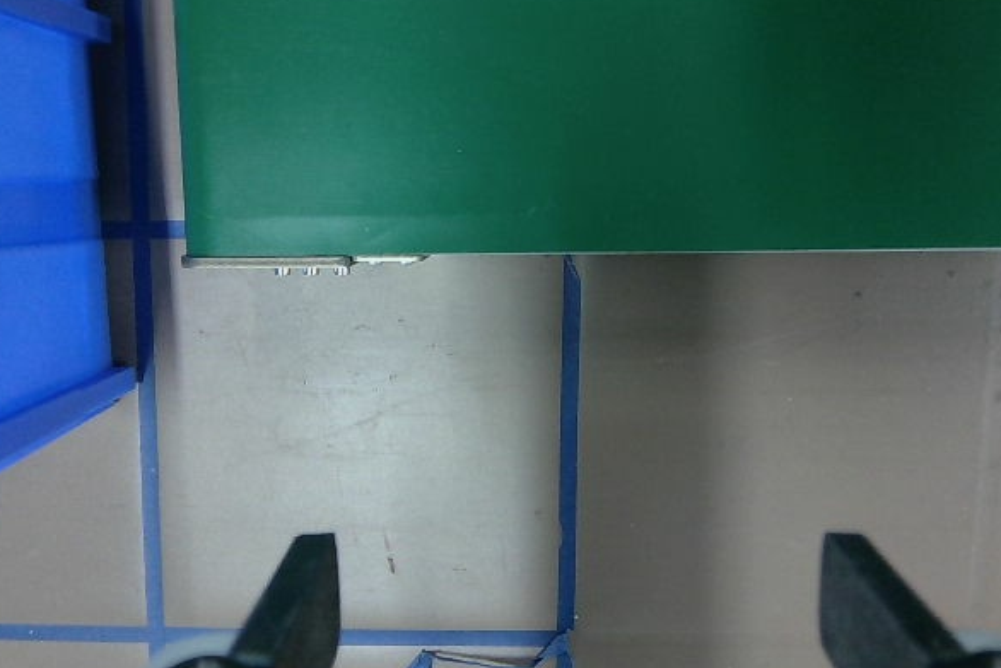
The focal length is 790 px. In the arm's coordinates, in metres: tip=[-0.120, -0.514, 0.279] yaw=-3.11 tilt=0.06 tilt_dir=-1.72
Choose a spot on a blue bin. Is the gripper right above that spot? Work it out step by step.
Blue bin: at (45, 373)
Where the gripper would land: (546, 338)
Error right in the image ≈ -0.243 m
Error up in the image ≈ -0.001 m
Image right, in the arm's axes = (cos(yaw), sin(yaw)) = (cos(-3.11), sin(-3.11)) = (-1.000, -0.032)
Image up, in the arm's axes = (-sin(yaw), cos(yaw)) = (0.032, -1.000)
Move = error right * image right + error up * image up = -0.243 * (-1.000, -0.032) + (-0.001) * (0.032, -1.000) = (0.243, 0.009) m
Target = tip + move = (-0.120, -0.514) + (0.243, 0.009) = (0.123, -0.505) m
Length of the move = sqrt(0.243^2 + 0.009^2) = 0.243 m
Lined up (within 0.02 m)? 0.243 >= 0.02, so no
